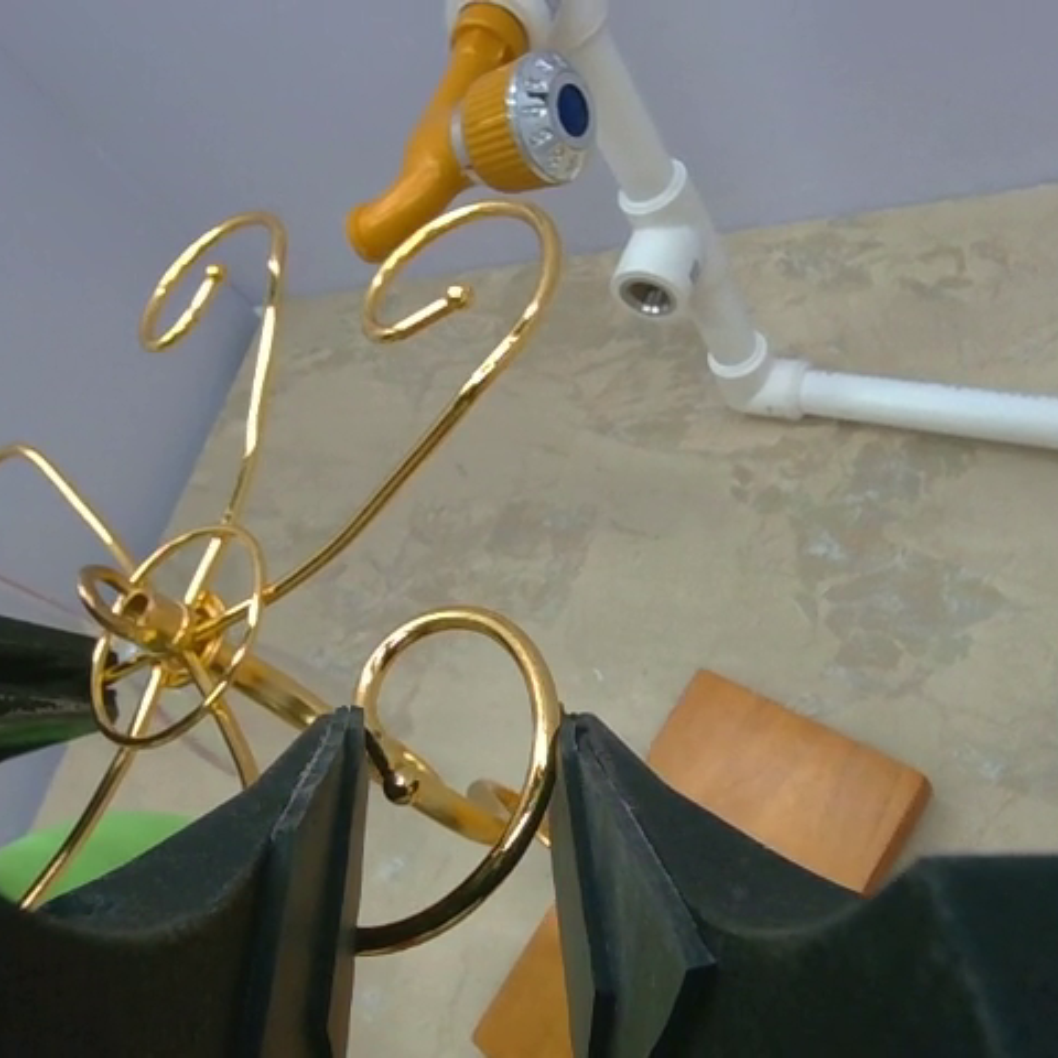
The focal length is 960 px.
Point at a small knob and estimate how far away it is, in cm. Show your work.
Position in the image: (523, 111)
Opposite edges: (453, 140), (589, 108)
Size in pixels = sqrt((589 - 453)**2 + (140 - 108)**2) = 140 px
True size ~ 4.2 cm
Distance from the camera = focal length * true size / size in pixels = 960 * 4.2 / 140 = 28.8 cm
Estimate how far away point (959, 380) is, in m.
0.51
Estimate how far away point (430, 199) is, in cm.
31.4
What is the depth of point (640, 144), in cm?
41.3
